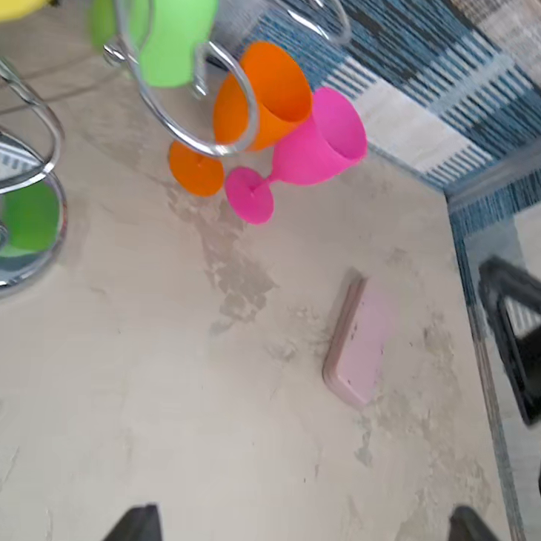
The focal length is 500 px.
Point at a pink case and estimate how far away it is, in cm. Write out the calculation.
Location: (364, 324)
Edge pixels: (344, 400), (375, 283)
Size in pixels = sqrt((375 - 344)**2 + (400 - 283)**2) = 121 px
Real size ~ 16.2 cm
Distance from the camera = focal length * real size / size in pixels = 500 * 16.2 / 121 = 66.9 cm
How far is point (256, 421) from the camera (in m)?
0.533
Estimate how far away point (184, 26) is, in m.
0.318
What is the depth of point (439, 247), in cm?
91.2
